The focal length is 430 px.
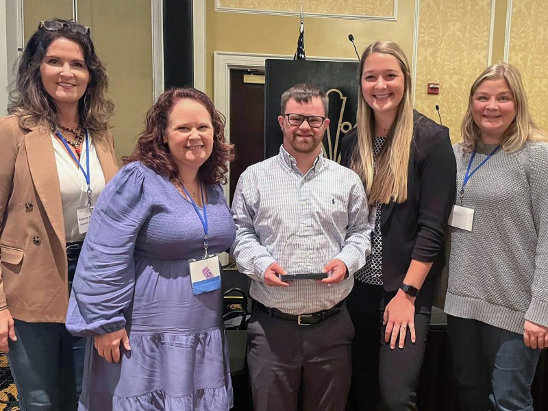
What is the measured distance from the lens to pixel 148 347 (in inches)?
48.0

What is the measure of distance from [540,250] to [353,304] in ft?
2.07

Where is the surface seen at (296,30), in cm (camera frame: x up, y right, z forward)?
(169, 22, 413)

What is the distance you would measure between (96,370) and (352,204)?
36.1 inches

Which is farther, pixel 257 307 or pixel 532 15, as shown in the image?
pixel 532 15

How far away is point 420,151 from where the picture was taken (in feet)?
4.61

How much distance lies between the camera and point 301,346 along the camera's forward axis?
1.34 m

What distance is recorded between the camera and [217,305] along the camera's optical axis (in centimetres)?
130

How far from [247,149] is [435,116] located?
1.95 metres

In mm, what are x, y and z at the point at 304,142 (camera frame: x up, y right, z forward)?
(200, 97, 1355)

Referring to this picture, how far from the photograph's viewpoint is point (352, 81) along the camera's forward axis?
225 centimetres

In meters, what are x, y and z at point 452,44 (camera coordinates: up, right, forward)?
(1.60, 1.77, 4.21)

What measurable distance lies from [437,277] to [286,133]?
750 mm

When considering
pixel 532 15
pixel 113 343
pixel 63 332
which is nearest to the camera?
pixel 113 343

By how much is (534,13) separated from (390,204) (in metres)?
4.03

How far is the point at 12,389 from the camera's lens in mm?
2386

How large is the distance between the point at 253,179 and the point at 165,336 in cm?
55

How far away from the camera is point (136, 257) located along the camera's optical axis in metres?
1.24

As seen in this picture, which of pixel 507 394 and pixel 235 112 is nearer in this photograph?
pixel 507 394

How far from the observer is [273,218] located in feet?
4.45

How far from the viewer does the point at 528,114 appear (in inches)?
55.5

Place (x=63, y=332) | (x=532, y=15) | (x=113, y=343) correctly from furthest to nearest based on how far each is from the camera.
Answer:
(x=532, y=15) → (x=63, y=332) → (x=113, y=343)

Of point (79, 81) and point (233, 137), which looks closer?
point (79, 81)
